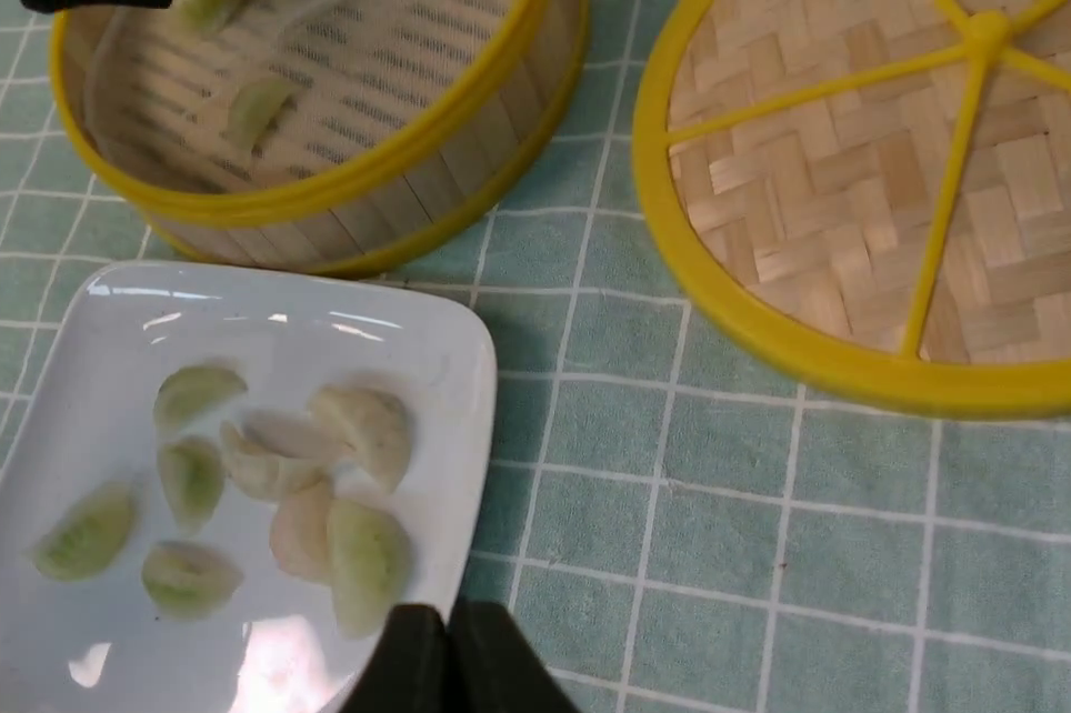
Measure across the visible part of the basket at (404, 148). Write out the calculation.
Real size ≈ 22.7 cm
Opposite edges: (70, 138), (549, 138)
Size in the image = 549 - 70 = 479 px
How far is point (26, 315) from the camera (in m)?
0.553
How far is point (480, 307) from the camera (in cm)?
45.5
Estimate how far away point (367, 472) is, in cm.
43.7
